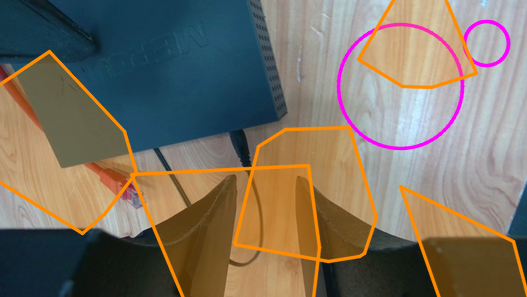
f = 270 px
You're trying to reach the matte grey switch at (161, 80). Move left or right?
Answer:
left
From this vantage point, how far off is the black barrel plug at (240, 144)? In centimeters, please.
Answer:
about 15 cm
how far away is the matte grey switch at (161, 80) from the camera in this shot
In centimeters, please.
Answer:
about 14 cm
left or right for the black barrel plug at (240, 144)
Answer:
left
